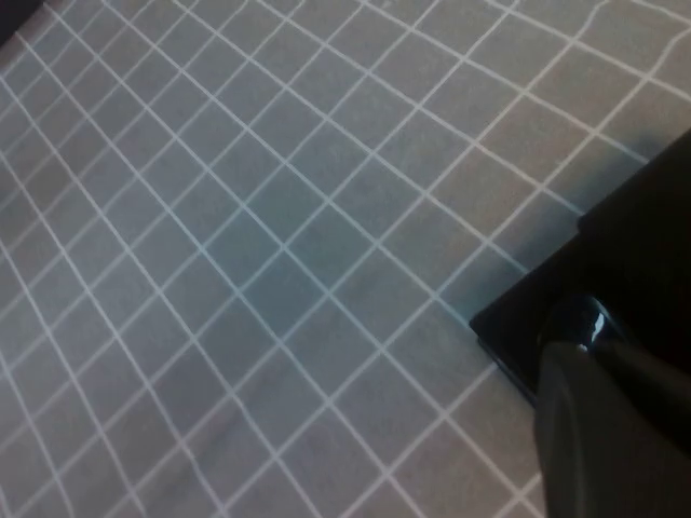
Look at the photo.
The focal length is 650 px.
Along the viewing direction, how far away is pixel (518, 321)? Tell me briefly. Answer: Depth: 28.0 cm.
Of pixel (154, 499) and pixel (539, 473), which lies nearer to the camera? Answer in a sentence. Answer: It's pixel (539, 473).
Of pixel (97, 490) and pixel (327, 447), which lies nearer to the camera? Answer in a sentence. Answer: That would be pixel (327, 447).
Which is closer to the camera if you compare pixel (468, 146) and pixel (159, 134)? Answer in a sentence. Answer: That would be pixel (468, 146).
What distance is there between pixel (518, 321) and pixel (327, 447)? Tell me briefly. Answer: Somewhere around 11.7 cm.
